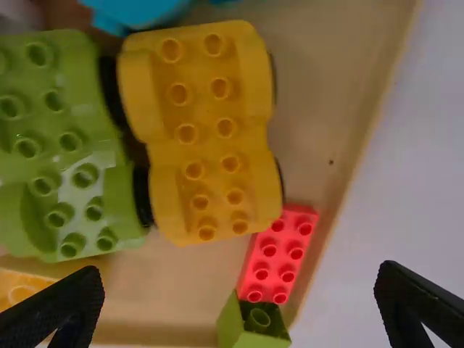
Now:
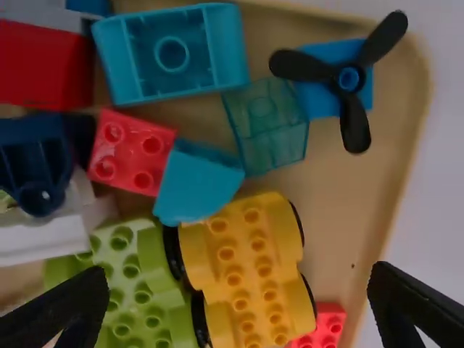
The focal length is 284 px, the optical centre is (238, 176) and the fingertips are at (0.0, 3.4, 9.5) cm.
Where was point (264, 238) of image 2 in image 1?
[228, 80]
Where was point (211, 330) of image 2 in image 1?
[156, 202]
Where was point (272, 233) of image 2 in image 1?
[239, 77]
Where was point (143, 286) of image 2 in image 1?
[71, 125]
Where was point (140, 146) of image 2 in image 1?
out of view
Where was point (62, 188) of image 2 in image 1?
out of view
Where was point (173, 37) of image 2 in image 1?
out of view
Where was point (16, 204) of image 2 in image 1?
out of view
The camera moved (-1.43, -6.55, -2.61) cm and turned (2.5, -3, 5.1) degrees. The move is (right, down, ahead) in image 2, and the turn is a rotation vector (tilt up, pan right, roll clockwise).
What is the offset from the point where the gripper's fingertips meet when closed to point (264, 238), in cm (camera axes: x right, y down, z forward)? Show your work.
In image 1: (228, 80)
Lens distortion: small
Without the rotation = (228, 80) rotated by (-2.5, 3, -5.1) degrees = (235, 94)
Parallax in y = 94 - 238 = -144 px
Pixels from centre = 94 - 176 = -82 px
Depth = (focal length * move down - pixels from centre * move ahead) / parallax = (284 * (-6.55) - (-82) * (-2.61)) / (-144) = (-1860.2 - 214.02) / (-144) = -2074.22 / (-144) = 14.4 cm
Right of the camera = (x - centre x) * depth / focal length = (264 - 238) * 14.4 / 284 = 1.3 cm
Down from the camera = (y - centre y) * depth / focal length = (238 - 176) * 14.4 / 284 = 3.1 cm
From the fingertips = (right, down, depth) - fingertips = (1.3, 3.1, 14.4) - (0.0, 3.4, 9.5) = (1.3, -0.3, 4.9) cm
Would closing now pinch that exact spot? no
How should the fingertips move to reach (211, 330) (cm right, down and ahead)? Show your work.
In image 1: (156, 202)
Lens distortion: small
Without the rotation = (156, 202) rotated by (-2.5, 3, -5.1) degrees = (175, 221)
Parallax in y = 221 - 330 = -109 px
Pixels from centre = 221 - 176 = 45 px
Depth = (focal length * move down - pixels from centre * move ahead) / parallax = (284 * (-6.55) - 45 * (-2.61)) / (-109) = (-1860.2 - (-117.45)) / (-109) = -1742.75 / (-109) = 16.0 cm
Right of the camera = (x - centre x) * depth / focal length = (211 - 238) * 16.0 / 284 = -1.5 cm
Down from the camera = (y - centre y) * depth / focal length = (330 - 176) * 16.0 / 284 = 8.7 cm
From the fingertips = (right, down, depth) - fingertips = (-1.5, 8.7, 16.0) - (0.0, 3.4, 9.5) = (-1.5, 5.3, 6.5) cm
Would closing now pinch that exact spot? no
